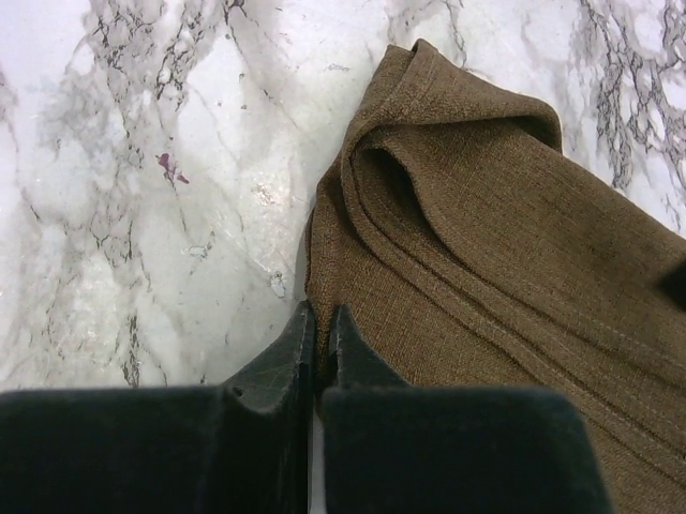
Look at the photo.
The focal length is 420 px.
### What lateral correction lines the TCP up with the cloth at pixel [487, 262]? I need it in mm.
Should be 62 mm to the right.

